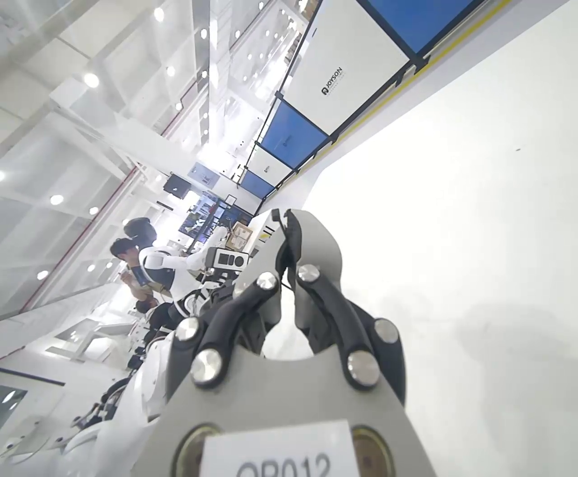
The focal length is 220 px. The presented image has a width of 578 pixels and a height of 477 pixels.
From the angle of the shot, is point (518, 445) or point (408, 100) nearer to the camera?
point (518, 445)

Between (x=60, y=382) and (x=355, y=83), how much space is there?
7963 mm

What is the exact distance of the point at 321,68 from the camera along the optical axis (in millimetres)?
2231

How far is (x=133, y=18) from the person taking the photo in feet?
14.876

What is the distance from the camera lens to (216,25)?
229.32 inches

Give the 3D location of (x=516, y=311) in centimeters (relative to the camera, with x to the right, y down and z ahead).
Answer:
(16.5, 6.2, 14.9)

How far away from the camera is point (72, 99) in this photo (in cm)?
416.6

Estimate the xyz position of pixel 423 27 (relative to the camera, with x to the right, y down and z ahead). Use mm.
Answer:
(1088, -1658, 1681)

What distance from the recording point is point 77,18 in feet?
13.893

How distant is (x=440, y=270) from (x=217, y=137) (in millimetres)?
8230

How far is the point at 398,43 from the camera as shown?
1822 mm

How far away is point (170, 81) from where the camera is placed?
6.141 m

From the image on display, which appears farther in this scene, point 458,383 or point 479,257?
point 479,257

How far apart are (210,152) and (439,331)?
815.1 cm

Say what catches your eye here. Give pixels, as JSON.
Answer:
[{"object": "thin strip", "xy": [280, 218]}]

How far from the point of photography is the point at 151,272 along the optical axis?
1450 millimetres

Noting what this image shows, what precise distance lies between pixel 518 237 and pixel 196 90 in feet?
29.007

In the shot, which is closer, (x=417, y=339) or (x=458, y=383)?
(x=458, y=383)
